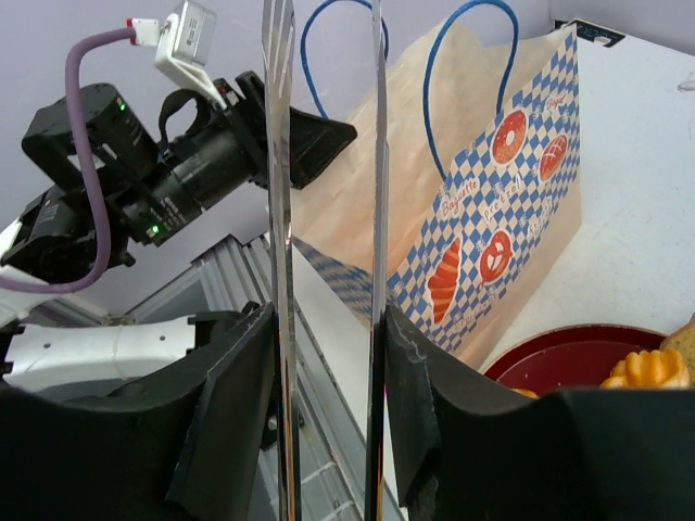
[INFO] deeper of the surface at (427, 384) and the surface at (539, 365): the surface at (539, 365)
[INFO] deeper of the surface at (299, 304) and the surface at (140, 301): the surface at (140, 301)
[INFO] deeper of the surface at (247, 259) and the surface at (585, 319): the surface at (247, 259)
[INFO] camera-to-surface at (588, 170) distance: 23.2 inches
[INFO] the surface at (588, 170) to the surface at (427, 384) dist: 24.6 inches
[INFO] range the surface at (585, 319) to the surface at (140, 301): 29.9 inches
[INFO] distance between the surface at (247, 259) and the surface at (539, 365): 20.8 inches
